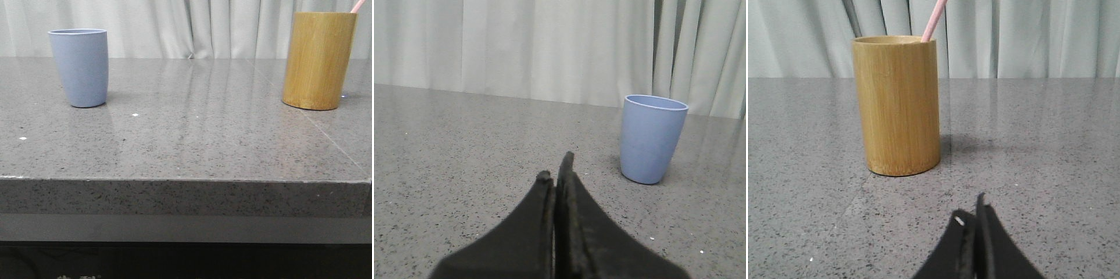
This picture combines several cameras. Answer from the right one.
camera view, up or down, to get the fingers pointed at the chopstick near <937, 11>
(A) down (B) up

B

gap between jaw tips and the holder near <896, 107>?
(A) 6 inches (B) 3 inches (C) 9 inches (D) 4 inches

C

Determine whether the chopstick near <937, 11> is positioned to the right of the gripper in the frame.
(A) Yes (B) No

B

